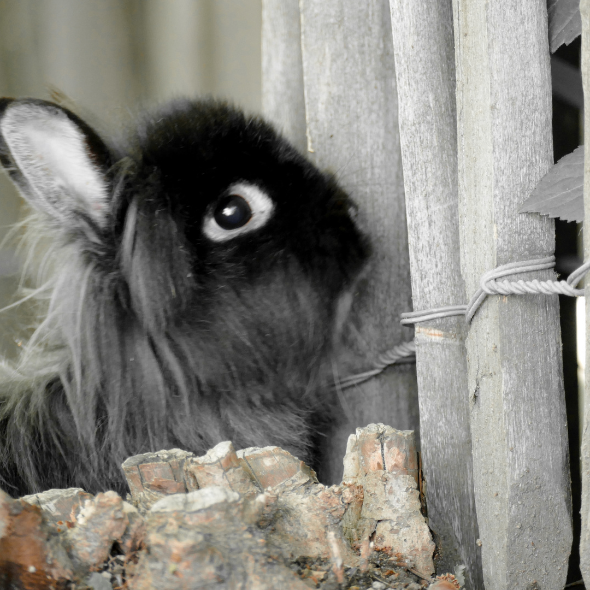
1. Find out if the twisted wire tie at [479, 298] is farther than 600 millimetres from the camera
No.
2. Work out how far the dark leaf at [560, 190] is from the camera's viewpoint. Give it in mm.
353
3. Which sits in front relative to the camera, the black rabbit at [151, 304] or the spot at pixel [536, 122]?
spot at pixel [536, 122]
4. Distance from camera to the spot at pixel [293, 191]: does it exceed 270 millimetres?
Yes.
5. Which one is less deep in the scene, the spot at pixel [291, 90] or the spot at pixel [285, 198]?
spot at pixel [285, 198]
